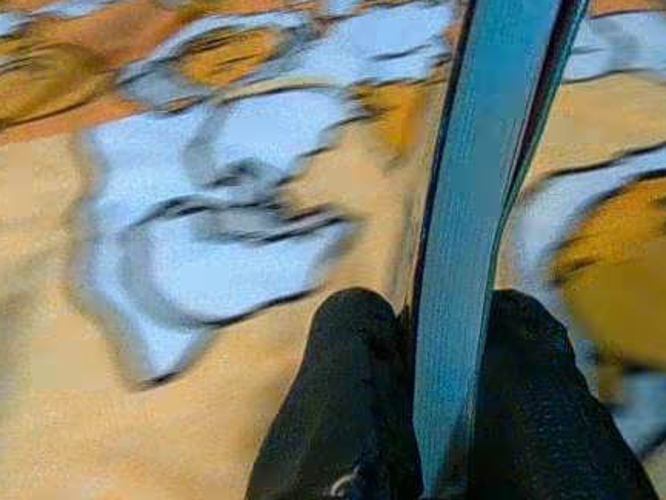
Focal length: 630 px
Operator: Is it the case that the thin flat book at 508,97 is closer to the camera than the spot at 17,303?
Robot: yes
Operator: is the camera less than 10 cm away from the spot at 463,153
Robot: yes
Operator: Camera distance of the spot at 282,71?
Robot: approx. 51.1 cm
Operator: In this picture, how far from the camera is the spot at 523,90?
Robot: approx. 6.1 cm
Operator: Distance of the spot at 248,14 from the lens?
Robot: approx. 64.8 cm
